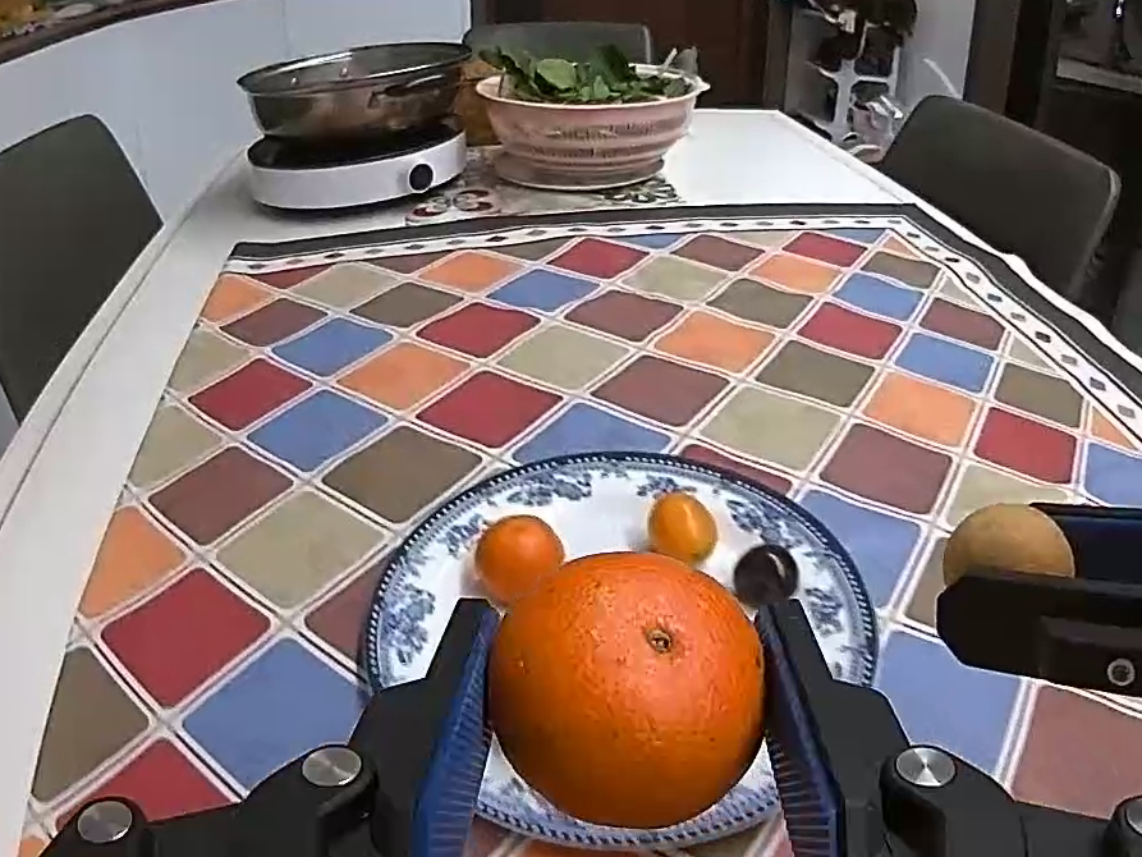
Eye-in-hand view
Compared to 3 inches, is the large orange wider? no
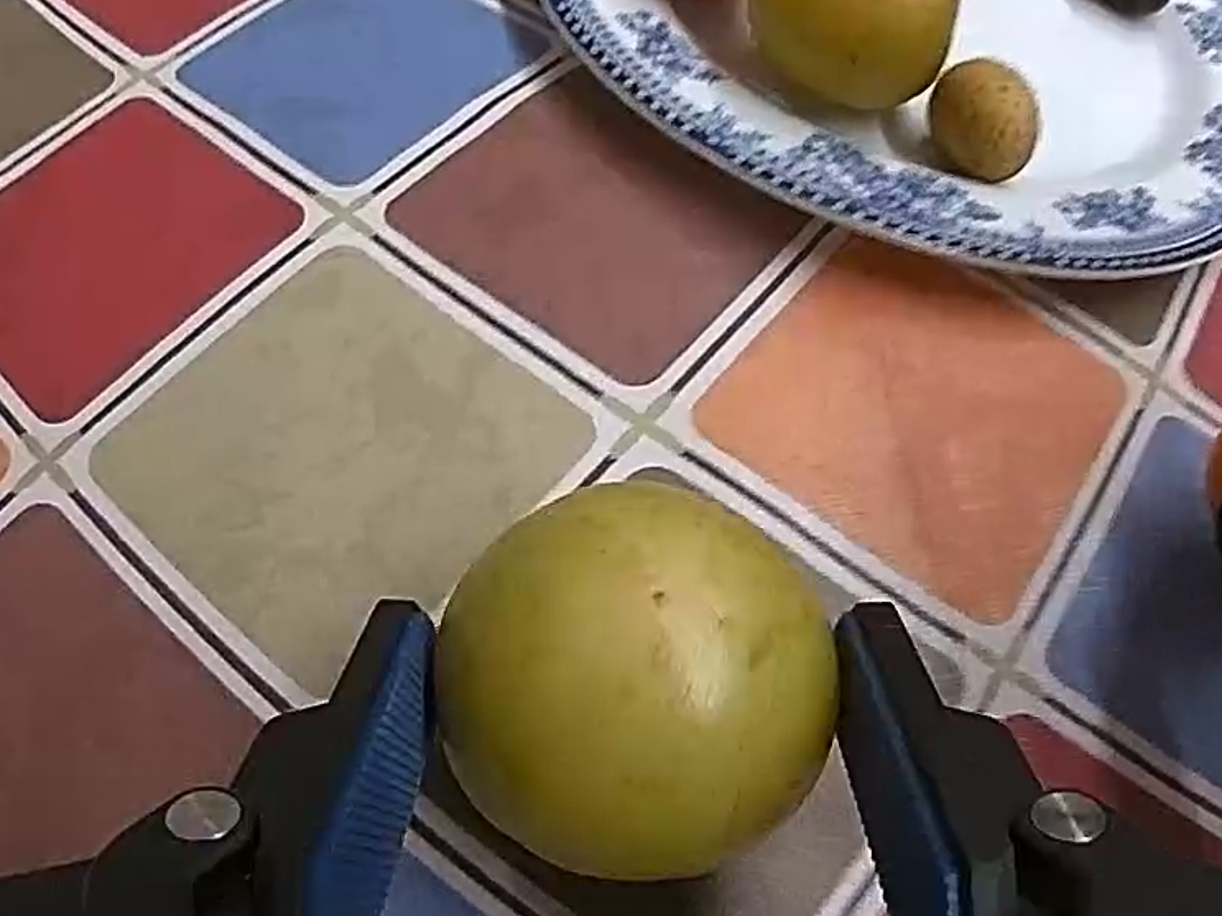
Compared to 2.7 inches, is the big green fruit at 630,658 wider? no
